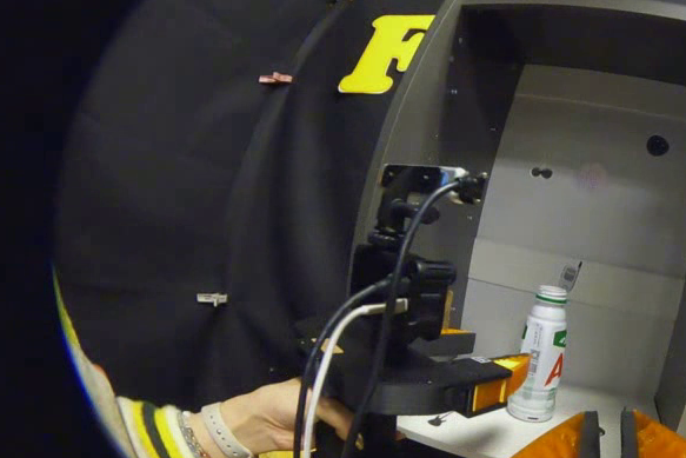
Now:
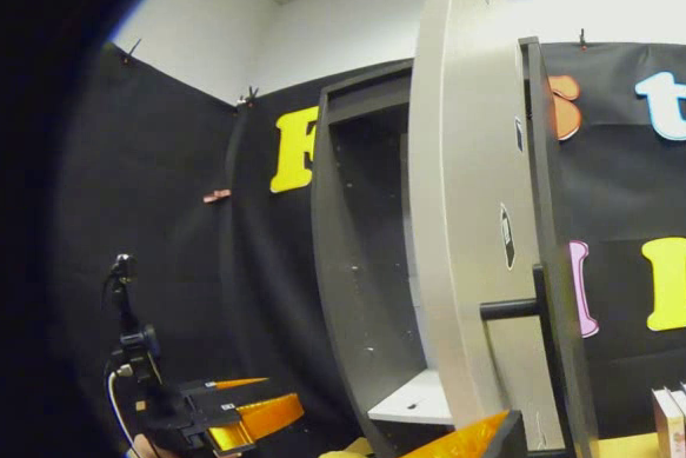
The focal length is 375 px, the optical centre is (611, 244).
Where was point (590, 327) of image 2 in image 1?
hidden
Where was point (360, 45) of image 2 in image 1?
out of view
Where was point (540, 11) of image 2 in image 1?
out of view
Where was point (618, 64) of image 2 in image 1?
out of view
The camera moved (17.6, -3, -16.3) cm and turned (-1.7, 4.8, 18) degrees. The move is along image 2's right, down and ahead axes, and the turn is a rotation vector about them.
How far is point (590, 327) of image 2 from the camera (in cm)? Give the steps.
Same point in image 1: hidden, so can't triangulate
Depth ≈ 102.8 cm
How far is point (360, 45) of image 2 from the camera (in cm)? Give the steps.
Same point in image 1: out of view, so can't triangulate
Depth ≈ 97.1 cm
